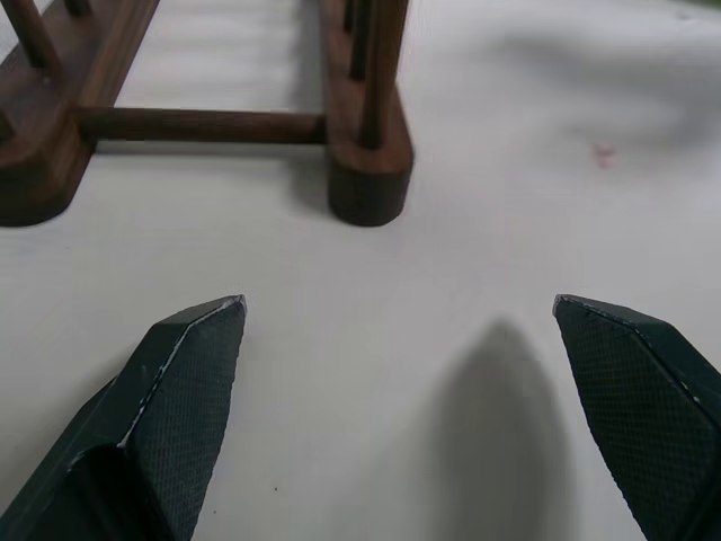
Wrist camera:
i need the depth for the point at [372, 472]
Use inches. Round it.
4 inches

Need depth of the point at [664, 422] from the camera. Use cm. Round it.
7 centimetres

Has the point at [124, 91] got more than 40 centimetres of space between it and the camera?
no

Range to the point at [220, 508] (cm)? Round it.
8 centimetres

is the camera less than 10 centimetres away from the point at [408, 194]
no

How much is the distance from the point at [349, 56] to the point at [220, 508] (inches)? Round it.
6 inches

